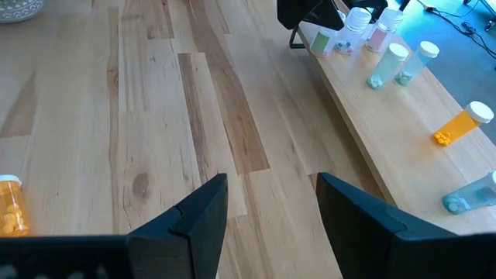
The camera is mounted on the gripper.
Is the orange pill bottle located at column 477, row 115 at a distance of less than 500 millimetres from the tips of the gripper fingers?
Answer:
Yes
